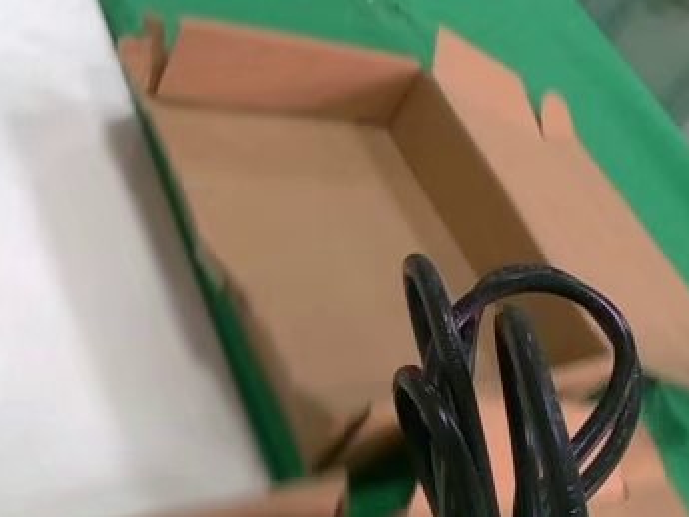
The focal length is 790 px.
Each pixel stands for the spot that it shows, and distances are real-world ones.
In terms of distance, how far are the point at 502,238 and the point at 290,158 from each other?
5.41 inches

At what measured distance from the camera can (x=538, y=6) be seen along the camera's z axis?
33.78 inches

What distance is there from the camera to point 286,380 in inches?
12.50

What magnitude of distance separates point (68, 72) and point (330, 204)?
15.9 centimetres

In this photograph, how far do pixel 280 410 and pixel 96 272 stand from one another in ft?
0.347

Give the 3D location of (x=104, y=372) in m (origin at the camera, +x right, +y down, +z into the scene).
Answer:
(-0.100, 0.049, 0.343)

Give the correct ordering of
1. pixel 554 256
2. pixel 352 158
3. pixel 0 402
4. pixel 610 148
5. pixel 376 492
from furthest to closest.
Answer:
pixel 610 148
pixel 352 158
pixel 554 256
pixel 376 492
pixel 0 402

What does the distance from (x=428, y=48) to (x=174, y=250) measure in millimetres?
351

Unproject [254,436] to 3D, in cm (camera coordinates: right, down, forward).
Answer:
(-3.9, 7.9, 35.3)

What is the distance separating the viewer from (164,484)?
32.2 cm

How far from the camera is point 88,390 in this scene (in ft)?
1.099

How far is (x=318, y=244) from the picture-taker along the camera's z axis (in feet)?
1.457

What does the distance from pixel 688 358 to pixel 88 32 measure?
436 millimetres

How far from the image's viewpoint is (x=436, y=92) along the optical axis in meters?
0.521

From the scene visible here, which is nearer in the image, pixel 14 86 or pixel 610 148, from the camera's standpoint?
pixel 14 86

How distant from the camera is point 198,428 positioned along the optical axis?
1.131 ft

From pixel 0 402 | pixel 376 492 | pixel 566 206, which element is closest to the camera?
pixel 0 402

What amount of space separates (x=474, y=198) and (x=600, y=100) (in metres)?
0.354

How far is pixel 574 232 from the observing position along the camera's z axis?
0.569 meters

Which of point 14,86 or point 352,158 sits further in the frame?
point 352,158

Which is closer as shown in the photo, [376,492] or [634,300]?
[376,492]

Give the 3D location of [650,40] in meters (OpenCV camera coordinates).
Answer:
(1.409, -1.008, 3.503)

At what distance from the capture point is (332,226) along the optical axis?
1.508 ft
